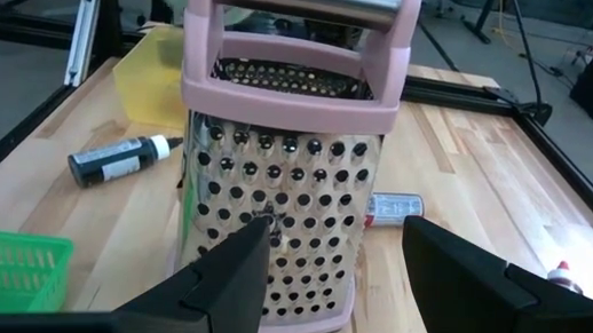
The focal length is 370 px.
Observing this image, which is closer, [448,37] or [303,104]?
[303,104]

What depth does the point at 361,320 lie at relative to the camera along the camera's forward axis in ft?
1.031

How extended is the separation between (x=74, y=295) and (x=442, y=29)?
4.605 meters

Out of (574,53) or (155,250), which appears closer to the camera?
(155,250)

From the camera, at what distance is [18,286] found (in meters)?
0.282

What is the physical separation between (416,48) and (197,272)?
3.757 meters

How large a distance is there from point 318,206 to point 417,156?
0.359 metres

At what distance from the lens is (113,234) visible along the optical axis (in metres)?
0.348

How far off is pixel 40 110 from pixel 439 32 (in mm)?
4248

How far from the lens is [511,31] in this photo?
432.7 cm

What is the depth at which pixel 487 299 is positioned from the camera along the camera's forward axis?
6.4 cm

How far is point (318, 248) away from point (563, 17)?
5.392m

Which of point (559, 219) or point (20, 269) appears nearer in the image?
point (20, 269)

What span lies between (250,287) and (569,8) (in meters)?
5.502

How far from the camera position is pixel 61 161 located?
0.413 meters

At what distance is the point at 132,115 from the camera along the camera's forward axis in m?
0.487

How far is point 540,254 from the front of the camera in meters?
0.410

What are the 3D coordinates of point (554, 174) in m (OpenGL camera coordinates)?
(0.395, -0.012, -0.551)

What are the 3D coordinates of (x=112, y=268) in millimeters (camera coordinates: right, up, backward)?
(-156, -87, -320)

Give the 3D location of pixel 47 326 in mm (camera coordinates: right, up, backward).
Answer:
(-24, -15, -35)

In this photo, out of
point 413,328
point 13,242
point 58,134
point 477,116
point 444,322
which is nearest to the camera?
point 444,322

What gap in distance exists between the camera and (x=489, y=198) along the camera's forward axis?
1.572ft

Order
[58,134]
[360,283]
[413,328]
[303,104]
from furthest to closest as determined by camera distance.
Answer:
1. [58,134]
2. [360,283]
3. [413,328]
4. [303,104]
